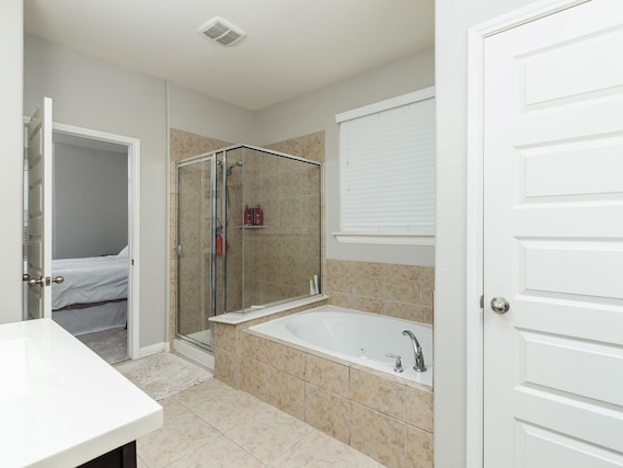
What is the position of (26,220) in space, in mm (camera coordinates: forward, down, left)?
(2263, -89, 1916)

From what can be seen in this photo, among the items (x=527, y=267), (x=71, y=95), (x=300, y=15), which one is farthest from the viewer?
(x=71, y=95)

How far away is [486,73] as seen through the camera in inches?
51.8

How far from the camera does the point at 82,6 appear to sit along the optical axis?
2.11 m

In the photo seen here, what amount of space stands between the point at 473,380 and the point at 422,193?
62.0 inches

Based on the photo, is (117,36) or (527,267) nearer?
(527,267)

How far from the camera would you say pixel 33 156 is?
211cm

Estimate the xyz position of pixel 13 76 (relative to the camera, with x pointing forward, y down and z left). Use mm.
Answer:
(1678, -787, 1485)

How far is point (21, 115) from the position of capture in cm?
170

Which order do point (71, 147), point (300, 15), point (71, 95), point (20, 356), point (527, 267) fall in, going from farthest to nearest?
point (71, 147)
point (71, 95)
point (300, 15)
point (527, 267)
point (20, 356)

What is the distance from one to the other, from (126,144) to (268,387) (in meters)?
2.39

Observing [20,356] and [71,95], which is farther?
[71,95]

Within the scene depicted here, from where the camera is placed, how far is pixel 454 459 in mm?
1403

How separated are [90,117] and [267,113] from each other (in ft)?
5.65

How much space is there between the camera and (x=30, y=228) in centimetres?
221

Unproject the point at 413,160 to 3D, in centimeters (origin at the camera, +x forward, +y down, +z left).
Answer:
(264, -59, -82)

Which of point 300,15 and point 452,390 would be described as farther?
point 300,15

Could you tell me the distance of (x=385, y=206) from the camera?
2809 mm

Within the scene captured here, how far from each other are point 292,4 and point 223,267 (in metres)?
2.01

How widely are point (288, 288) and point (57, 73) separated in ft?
8.19

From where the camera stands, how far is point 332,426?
1.89 m

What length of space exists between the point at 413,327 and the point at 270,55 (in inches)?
96.0

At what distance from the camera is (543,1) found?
119 centimetres
